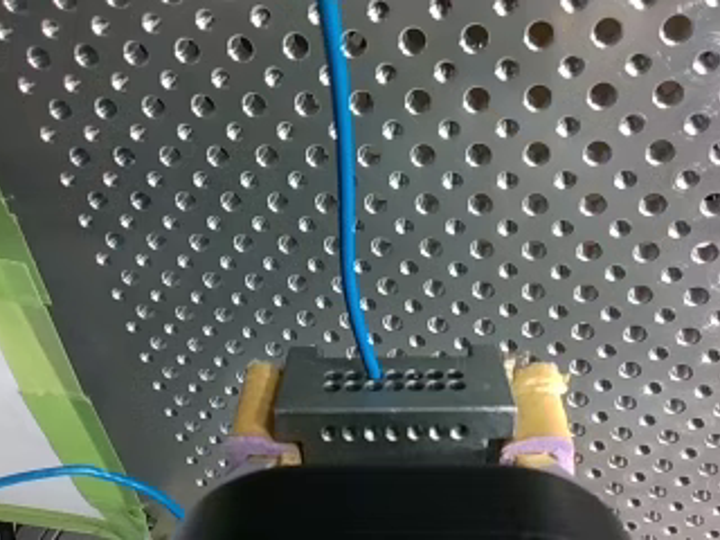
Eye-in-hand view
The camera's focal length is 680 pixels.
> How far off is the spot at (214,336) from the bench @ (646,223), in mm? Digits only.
199
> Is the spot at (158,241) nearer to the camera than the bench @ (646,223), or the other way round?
bench @ (646,223)
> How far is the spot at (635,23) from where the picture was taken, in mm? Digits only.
203
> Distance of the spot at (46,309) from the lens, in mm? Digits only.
343
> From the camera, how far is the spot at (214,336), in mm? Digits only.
327
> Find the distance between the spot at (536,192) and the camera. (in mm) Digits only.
243
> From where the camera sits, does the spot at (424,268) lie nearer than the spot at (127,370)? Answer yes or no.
Yes.
